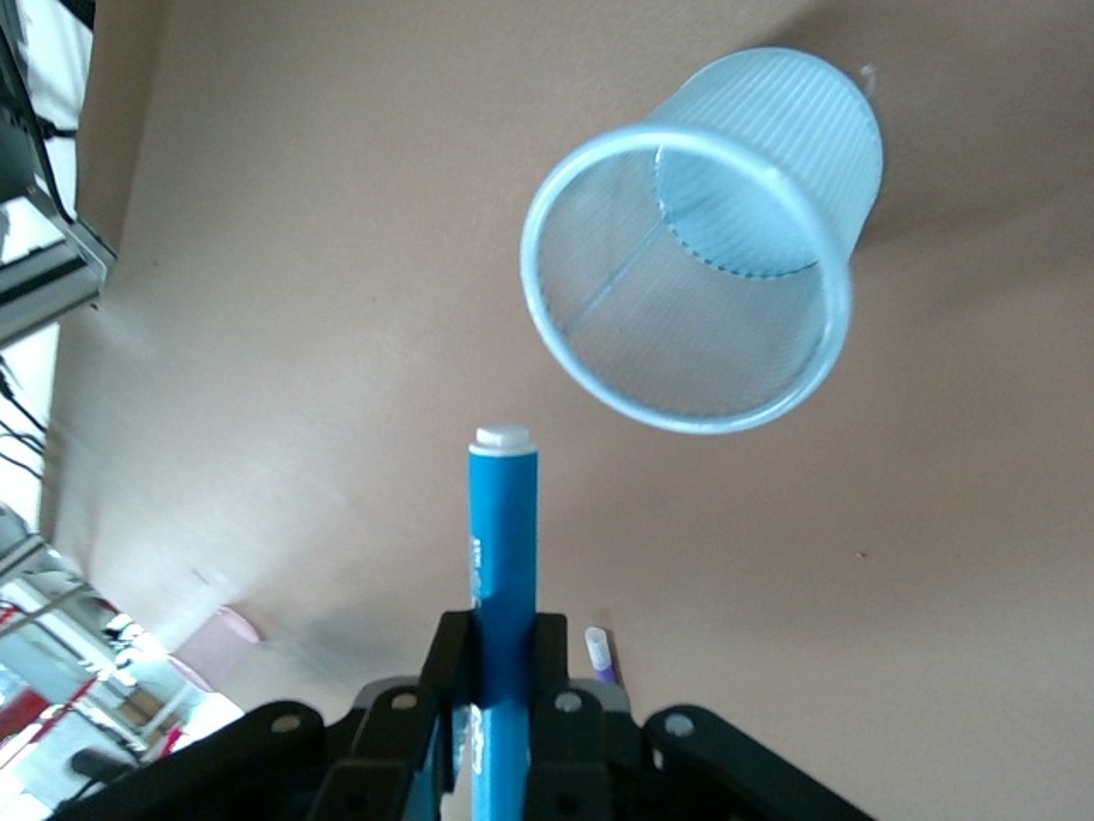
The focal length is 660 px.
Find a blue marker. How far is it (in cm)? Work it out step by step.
Pixel: (503, 460)
Endpoints: (477, 622), (532, 622)
Size in pixels = 532 - 477 = 55 px
Physical size ≈ 1.2 cm
Distance = focal length · physical size / size in pixels = 660 · 1.2 / 55 = 14.4 cm
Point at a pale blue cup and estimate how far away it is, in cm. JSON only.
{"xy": [689, 240], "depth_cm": 26.0}
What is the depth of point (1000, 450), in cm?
25.7
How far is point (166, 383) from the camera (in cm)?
60.6
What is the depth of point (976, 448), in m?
0.261
